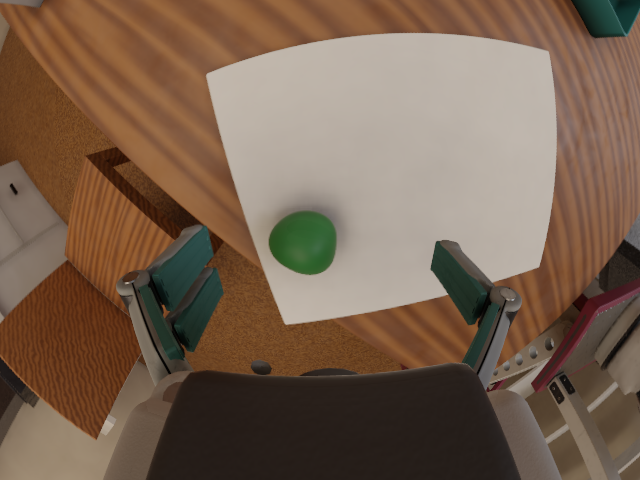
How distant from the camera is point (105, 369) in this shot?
1.521ft

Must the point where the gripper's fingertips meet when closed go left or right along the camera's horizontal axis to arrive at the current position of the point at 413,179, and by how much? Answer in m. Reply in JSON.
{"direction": "right", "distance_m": 0.064}

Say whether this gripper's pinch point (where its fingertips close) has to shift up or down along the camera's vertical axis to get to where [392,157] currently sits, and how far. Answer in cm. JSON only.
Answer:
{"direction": "up", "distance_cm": 6.6}

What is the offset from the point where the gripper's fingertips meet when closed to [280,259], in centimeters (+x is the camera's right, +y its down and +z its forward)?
(-2.6, 0.2, 2.1)

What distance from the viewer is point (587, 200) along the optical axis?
6.76 inches

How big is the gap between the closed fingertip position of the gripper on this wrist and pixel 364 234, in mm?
64

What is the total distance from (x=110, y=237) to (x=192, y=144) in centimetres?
58.6

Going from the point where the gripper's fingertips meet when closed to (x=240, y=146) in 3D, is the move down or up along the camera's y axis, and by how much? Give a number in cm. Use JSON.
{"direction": "up", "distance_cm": 7.3}

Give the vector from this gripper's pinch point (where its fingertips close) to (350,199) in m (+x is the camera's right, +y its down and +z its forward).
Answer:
(0.019, -0.038, 0.043)

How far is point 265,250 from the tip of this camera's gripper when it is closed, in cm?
7.5

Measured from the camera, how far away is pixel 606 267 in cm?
56.2

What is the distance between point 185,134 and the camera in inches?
6.11

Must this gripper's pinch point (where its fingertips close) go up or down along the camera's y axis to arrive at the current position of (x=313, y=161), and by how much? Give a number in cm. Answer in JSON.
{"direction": "up", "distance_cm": 6.2}

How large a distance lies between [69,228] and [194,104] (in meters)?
0.756

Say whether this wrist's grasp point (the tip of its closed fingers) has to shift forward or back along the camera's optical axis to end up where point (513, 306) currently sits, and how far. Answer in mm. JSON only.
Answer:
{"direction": "back", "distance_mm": 57}

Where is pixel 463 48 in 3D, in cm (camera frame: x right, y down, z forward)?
(10.1, -13.4, 12.2)

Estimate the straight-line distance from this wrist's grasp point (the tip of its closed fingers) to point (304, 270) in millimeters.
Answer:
26

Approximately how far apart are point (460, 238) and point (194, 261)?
0.193 m

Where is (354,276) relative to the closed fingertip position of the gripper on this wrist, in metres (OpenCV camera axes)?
(0.026, 0.020, 0.072)

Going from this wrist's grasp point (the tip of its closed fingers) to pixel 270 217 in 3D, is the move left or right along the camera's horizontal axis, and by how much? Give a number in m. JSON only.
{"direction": "left", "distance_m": 0.038}
